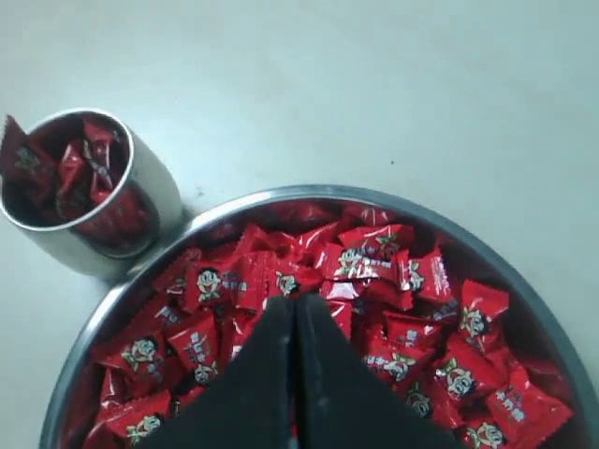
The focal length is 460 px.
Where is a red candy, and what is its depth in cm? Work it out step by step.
Pixel: (485, 303)
Opposite edges: (475, 346), (487, 286)
Size in pixels = sqrt((487 - 475)^2 + (346 - 286)^2) = 61 px
Real size ≈ 2.8 cm
Depth = focal length * real size / size in pixels = 460 * 2.8 / 61 = 21.1 cm
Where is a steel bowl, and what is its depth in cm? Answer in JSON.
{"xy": [533, 329], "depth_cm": 20.1}
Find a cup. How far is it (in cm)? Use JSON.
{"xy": [98, 243], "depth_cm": 22.0}
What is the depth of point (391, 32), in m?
0.333
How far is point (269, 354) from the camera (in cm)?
8.6
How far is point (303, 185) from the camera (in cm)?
24.4
